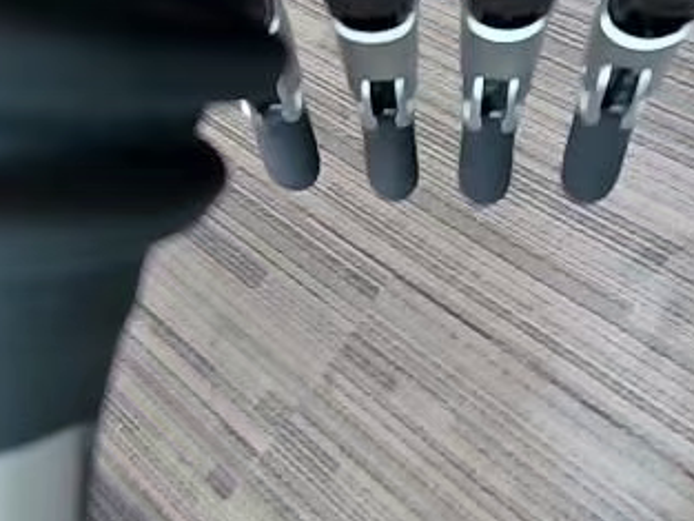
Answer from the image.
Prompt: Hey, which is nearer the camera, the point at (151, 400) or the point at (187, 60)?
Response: point at (187, 60)

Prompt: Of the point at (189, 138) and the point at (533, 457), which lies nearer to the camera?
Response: point at (189, 138)

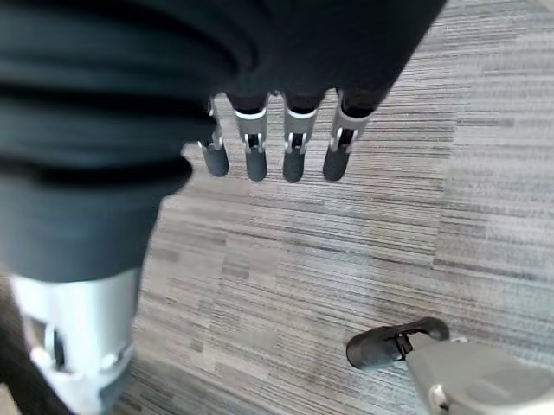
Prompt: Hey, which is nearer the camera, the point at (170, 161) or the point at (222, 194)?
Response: point at (170, 161)

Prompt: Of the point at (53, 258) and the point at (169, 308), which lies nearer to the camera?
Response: point at (53, 258)

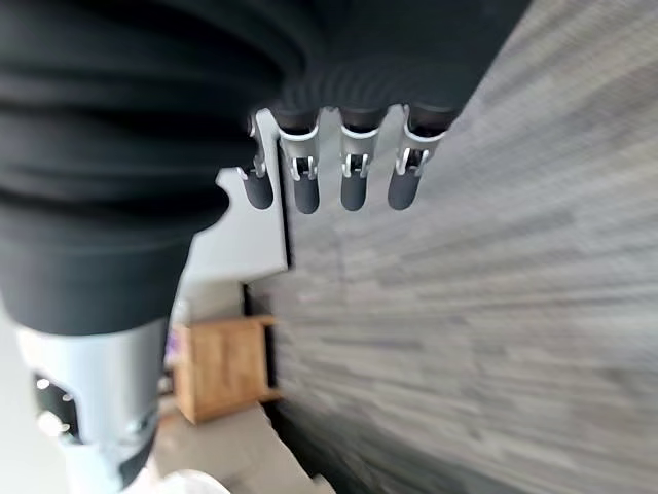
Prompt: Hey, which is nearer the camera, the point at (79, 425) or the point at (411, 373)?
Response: point at (79, 425)

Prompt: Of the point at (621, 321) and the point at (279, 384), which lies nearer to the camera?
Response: point at (621, 321)

